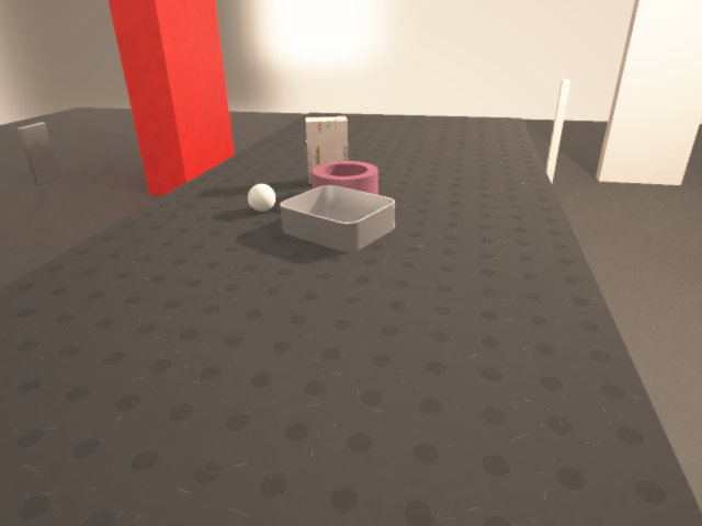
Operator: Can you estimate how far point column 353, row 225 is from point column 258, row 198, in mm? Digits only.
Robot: 199
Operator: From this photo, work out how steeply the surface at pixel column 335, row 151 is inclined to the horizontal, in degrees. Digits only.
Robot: 90
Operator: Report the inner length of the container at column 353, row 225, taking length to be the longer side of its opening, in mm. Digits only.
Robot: 130
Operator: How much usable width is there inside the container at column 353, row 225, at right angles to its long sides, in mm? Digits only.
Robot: 112
